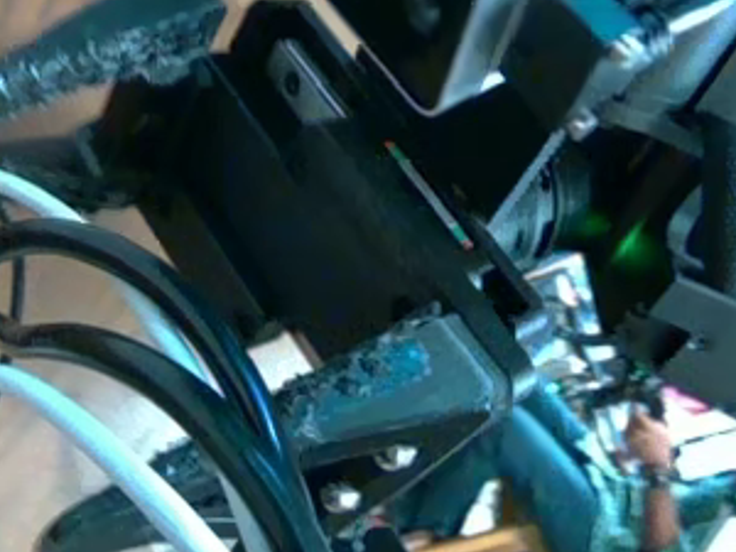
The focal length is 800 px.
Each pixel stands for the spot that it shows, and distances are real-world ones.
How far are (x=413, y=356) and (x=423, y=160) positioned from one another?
0.050 meters

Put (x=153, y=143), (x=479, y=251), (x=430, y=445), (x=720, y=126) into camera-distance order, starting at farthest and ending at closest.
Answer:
(x=720, y=126)
(x=153, y=143)
(x=479, y=251)
(x=430, y=445)

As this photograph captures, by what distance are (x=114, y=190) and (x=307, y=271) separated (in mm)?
57

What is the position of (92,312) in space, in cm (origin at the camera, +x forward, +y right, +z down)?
(45.8, -16.2, 2.1)

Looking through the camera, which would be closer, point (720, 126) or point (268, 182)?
point (268, 182)

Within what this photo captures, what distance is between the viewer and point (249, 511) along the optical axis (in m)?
0.078

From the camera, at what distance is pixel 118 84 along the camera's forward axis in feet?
0.598

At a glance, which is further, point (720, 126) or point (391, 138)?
point (720, 126)

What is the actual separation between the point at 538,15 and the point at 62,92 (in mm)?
94

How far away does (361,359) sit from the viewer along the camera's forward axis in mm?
149

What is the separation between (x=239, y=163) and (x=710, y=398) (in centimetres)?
15.6

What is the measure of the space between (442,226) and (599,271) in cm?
9.7

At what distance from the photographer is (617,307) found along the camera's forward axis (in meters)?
0.242

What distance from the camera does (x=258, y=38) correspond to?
18.4cm

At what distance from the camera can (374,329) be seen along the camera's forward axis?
0.173 metres

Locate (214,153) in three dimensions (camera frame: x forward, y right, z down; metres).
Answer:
(0.191, -0.037, -0.030)

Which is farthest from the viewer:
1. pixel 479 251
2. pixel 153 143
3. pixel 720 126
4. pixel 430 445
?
pixel 720 126

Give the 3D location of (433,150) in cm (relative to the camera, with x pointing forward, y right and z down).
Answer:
(18.1, 1.4, -2.8)

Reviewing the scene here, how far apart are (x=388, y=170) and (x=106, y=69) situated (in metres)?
0.063

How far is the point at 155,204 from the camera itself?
20.9cm

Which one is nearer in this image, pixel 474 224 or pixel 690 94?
pixel 474 224

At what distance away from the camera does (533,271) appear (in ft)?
0.722

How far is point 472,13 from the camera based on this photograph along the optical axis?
12.9 centimetres
